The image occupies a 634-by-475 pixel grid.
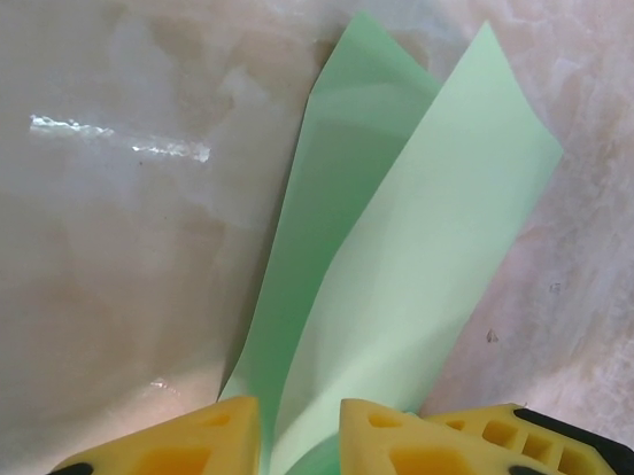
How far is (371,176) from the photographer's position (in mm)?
117

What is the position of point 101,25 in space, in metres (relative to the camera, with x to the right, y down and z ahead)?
(-0.035, -0.035, 0.073)

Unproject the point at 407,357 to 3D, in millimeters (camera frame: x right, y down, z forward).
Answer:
(30, 40, 151)

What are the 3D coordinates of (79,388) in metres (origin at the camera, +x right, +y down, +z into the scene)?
(-0.047, 0.030, 0.086)

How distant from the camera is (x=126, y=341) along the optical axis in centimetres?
9.0

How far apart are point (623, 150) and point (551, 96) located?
0.089 meters

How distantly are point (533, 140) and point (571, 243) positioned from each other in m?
0.078

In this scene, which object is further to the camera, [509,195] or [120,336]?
[509,195]

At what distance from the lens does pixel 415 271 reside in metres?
0.139

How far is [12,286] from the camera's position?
0.243 feet

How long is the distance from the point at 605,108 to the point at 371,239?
151 mm

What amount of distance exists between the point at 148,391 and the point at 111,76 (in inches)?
2.55

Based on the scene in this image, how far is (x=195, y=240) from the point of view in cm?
9.4

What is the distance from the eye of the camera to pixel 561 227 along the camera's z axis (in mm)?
210

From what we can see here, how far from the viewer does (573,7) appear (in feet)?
0.538

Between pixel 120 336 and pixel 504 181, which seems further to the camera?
pixel 504 181

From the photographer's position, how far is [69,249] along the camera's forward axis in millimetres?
79

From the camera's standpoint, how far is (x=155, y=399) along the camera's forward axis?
0.098 meters

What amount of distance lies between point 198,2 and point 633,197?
271 millimetres

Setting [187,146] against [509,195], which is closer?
[187,146]

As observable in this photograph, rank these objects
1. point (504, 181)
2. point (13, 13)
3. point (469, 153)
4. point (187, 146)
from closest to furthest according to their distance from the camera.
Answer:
1. point (13, 13)
2. point (187, 146)
3. point (469, 153)
4. point (504, 181)

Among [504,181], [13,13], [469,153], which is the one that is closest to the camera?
[13,13]
